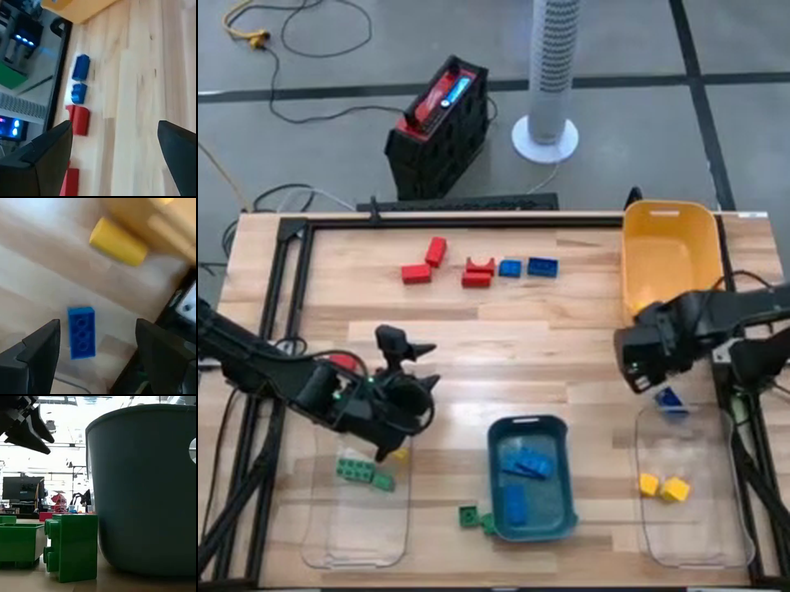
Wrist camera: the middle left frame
Straight-line range from the fingertips to the blue block @ 82,332: 119 mm.
